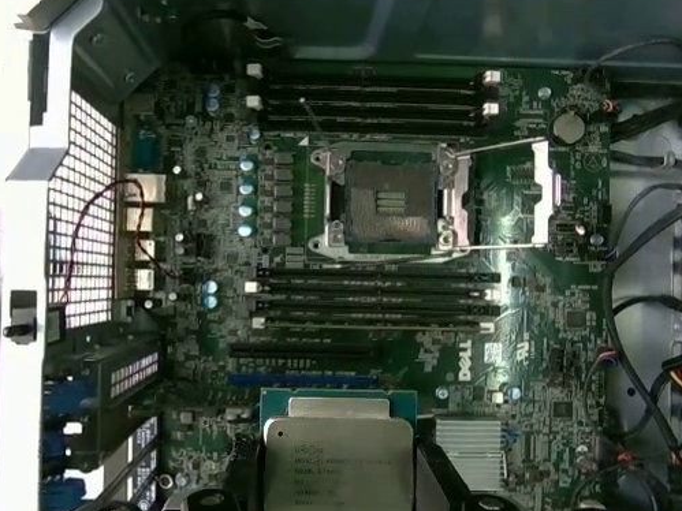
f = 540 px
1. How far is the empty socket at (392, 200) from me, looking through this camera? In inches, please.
13.8 inches
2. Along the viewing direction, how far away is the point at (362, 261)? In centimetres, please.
34.9 centimetres
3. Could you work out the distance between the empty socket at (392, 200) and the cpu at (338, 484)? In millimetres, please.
226 millimetres
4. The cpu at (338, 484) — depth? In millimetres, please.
150 millimetres
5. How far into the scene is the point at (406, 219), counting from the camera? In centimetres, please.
35.0 centimetres
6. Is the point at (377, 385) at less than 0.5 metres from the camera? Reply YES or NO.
YES
